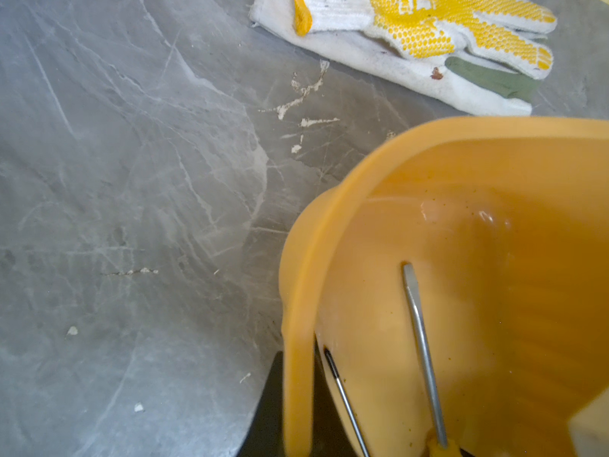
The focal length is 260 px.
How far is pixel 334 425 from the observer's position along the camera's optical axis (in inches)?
2.61

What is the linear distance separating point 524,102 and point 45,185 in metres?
0.338

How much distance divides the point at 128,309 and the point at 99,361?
2.5 centimetres

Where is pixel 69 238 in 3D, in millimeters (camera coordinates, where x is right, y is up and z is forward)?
(-123, -5, 127)

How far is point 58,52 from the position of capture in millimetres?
138

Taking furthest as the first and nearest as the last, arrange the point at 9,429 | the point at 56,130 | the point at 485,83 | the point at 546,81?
the point at 546,81 → the point at 485,83 → the point at 56,130 → the point at 9,429

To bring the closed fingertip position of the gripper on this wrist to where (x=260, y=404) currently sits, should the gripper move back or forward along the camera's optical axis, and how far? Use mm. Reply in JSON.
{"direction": "back", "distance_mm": 24}

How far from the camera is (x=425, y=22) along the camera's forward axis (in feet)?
0.606

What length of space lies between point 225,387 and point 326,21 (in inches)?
8.82

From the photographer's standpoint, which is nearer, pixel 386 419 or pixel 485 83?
pixel 386 419

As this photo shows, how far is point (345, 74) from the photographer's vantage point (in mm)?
188

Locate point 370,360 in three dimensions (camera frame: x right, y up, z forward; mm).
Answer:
(37, -70, 150)

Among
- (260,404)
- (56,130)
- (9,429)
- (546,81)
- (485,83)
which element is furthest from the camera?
(546,81)

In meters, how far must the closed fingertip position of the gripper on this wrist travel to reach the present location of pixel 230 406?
0.065

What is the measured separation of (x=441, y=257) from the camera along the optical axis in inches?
6.41

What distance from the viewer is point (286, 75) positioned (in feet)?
0.574

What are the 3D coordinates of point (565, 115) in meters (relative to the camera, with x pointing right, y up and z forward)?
(0.237, 0.097, 0.243)

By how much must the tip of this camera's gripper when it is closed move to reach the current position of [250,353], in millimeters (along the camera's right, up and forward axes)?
(-25, -17, 46)

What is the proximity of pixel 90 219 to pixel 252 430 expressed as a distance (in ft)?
0.433

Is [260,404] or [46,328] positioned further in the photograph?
[46,328]

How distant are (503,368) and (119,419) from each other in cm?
22.2

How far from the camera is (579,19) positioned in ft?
0.914

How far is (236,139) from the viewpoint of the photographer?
0.159 meters

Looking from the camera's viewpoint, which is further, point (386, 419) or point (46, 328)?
point (386, 419)

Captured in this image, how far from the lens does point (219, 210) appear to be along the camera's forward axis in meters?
0.149

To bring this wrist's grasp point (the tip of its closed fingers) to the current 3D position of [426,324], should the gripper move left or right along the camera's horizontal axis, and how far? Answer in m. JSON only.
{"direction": "right", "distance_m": 0.078}

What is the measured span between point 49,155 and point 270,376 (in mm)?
158
